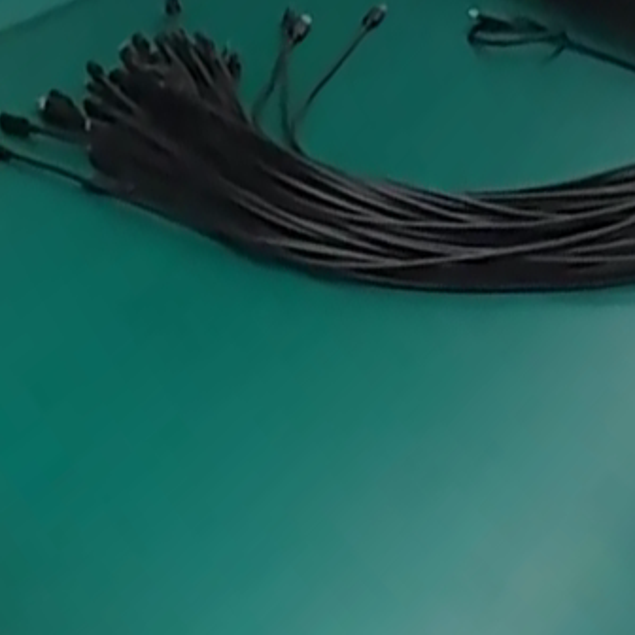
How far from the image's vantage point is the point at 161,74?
2.431ft

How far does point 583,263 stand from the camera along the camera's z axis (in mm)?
599

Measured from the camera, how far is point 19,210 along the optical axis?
675 mm

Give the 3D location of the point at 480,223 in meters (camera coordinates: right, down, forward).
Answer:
(0.092, -0.053, 0.621)

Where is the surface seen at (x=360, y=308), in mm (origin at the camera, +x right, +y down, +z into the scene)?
(24, -5, 615)

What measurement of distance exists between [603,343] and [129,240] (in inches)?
10.96

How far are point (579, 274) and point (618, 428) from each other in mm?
93

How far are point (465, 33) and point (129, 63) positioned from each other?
27.6cm

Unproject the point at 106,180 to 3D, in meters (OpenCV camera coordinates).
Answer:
(-0.131, -0.085, 0.698)

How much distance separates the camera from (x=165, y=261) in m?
0.640

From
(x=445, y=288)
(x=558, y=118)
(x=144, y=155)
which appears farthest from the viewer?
(x=558, y=118)

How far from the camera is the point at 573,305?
61.1 cm

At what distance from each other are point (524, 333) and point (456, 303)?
42mm

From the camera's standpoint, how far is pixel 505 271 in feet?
1.978

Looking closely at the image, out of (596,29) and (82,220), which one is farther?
(596,29)

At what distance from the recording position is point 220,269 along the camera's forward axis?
2.082 ft

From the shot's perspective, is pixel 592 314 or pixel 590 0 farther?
pixel 590 0

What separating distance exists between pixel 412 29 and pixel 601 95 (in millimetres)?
182

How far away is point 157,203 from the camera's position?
0.674m

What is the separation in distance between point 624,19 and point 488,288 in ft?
1.260

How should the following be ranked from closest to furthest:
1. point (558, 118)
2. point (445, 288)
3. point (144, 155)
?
point (445, 288)
point (144, 155)
point (558, 118)

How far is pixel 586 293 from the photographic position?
609mm

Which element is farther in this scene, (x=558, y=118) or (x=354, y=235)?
(x=558, y=118)
